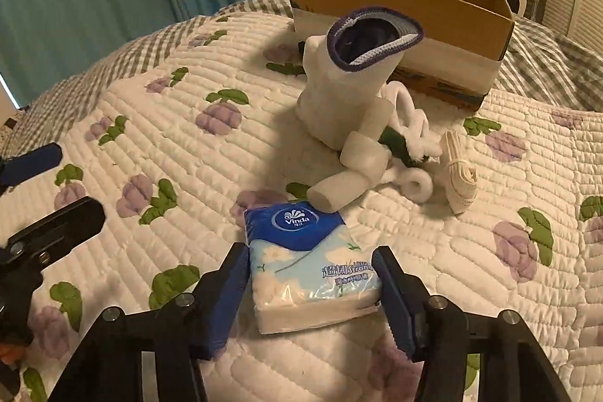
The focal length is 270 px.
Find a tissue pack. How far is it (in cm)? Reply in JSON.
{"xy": [313, 277], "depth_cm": 10.1}
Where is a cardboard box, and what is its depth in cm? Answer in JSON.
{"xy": [463, 11], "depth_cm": 15.7}
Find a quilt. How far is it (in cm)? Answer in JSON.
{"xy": [198, 139], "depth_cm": 22.6}
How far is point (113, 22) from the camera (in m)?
0.958
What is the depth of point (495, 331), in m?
0.058
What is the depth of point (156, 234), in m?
0.169
